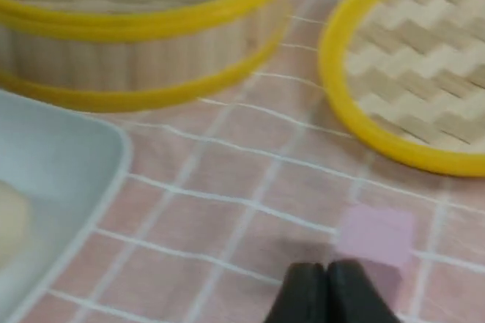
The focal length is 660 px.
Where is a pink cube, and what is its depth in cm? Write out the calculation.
Location: (375, 231)
Opposite edges: (336, 240), (409, 262)
Size in the image = √((409 − 336)² + (262 − 240)²) = 76 px
Real size ≈ 3.3 cm
Distance from the camera = focal length × real size ÷ size in the image = 660 × 3.3 ÷ 76 = 28.7 cm
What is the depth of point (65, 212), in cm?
33.7
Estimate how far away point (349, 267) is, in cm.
11.2
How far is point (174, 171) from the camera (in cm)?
37.4
